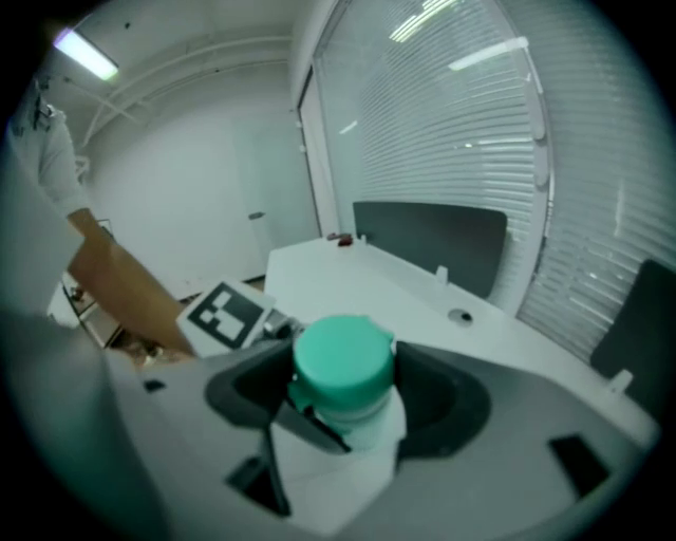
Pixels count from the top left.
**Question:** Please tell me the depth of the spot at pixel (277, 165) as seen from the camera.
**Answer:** The spot at pixel (277, 165) lies at roughly 1.81m from the camera.

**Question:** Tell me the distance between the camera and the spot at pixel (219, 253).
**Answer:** The spot at pixel (219, 253) appears at a camera distance of 1.93m.

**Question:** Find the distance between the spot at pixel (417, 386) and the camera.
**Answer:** The photo places the spot at pixel (417, 386) at a depth of 0.06m.

